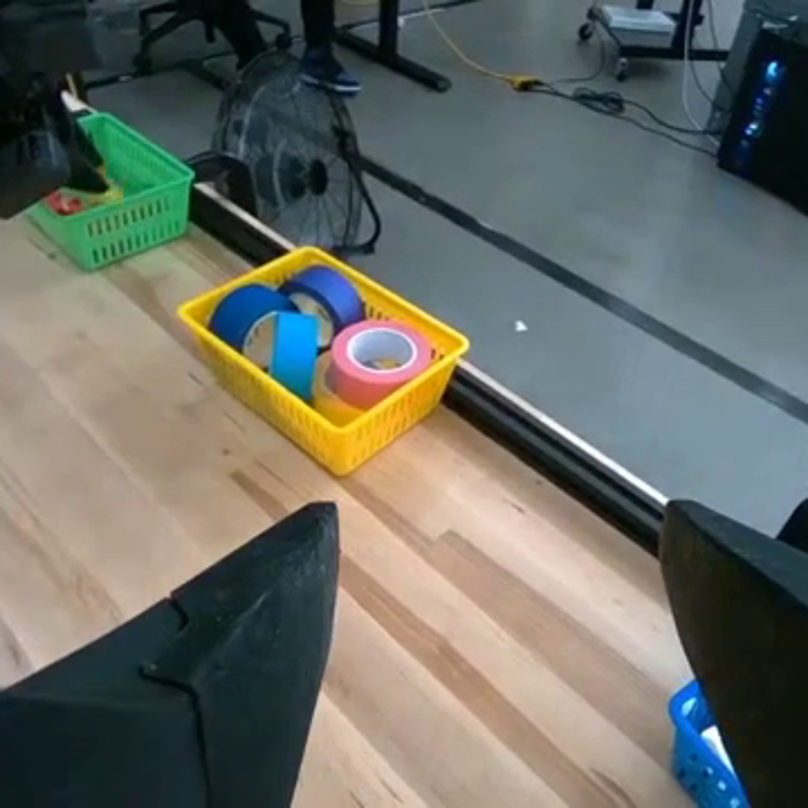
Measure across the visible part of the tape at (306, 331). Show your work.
Physical span ≈ 4.7 cm
Opposite edges: (290, 391), (298, 316)
Span in the image = √((298 - 290)² + (391 - 316)²) = 75 px
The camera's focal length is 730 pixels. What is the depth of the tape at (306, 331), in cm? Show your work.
Distance from the camera = focal length × physical span / span in the image = 730 × 4.7 / 75 = 45.7 cm
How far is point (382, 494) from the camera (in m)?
0.431
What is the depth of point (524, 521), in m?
0.424
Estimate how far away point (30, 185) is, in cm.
44.7
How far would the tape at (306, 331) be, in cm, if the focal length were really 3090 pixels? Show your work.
Distance from the camera = focal length × physical span / span in the image = 3090 × 4.7 / 75 = 193.6 cm
